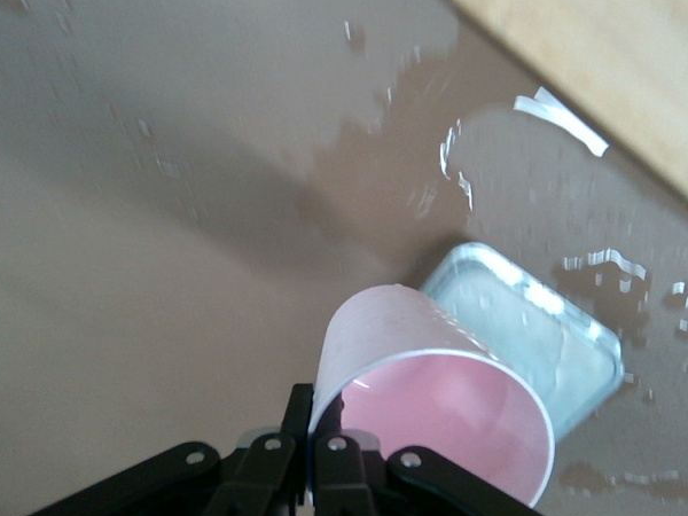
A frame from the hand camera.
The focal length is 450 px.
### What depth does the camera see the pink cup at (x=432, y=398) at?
20.1 cm

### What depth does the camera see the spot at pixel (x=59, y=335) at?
36.4 cm

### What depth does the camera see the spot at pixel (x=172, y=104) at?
29.4 cm

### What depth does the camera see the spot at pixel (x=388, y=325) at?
14.7 cm

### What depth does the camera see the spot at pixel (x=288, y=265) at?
32.7 cm

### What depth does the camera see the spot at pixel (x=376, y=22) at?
26.8 cm

